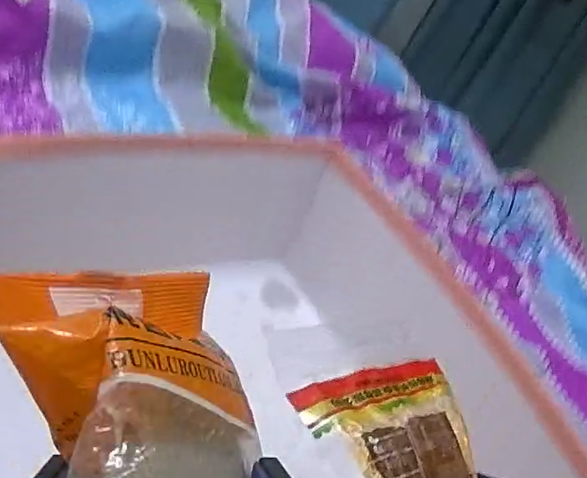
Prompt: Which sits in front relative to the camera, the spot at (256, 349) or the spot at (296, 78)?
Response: spot at (256, 349)

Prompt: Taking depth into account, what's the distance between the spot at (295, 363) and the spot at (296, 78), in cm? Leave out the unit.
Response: 40.0

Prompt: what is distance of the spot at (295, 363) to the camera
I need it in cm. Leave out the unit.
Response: 43.7

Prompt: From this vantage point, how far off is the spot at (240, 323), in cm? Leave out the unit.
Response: 44.3

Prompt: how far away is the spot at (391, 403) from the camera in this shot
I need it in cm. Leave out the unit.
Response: 22.9

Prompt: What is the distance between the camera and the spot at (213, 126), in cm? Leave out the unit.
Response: 63.3

